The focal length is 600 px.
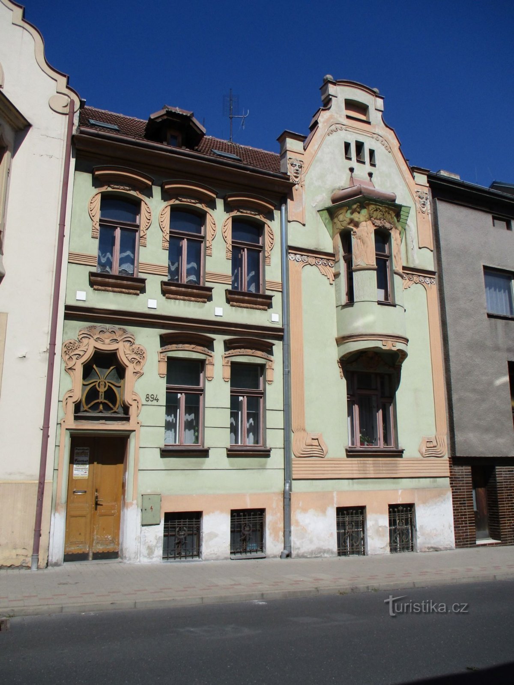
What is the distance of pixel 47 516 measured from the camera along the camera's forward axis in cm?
1173

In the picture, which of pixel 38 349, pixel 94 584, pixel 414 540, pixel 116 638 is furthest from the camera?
pixel 414 540

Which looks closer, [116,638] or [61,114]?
[116,638]

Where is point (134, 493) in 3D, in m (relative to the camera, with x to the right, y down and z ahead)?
(-2.57, 3.17, 12.69)

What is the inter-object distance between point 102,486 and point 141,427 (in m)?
1.48

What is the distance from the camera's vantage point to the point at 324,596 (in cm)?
1008

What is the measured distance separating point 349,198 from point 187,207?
14.5ft

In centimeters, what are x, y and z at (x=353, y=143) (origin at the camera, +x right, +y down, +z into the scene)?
(275, -567, 1720)

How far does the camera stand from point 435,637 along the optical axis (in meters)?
7.34

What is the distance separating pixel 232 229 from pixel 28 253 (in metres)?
5.04

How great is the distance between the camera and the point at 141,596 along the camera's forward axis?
30.2ft

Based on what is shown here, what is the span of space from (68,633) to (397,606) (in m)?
4.80

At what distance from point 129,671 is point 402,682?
8.56 feet

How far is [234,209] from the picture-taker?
49.8 feet

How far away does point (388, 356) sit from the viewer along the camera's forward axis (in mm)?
16141

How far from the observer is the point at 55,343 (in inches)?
490

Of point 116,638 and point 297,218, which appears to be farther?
point 297,218

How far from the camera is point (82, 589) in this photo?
959 cm

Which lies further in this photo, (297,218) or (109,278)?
(297,218)

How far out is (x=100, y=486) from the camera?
1284 cm

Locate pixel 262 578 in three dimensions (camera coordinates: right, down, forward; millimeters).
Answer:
(106, 4334, 11094)

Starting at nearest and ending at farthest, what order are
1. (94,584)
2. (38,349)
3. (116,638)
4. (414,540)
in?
(116,638) < (94,584) < (38,349) < (414,540)

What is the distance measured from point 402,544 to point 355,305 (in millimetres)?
6292
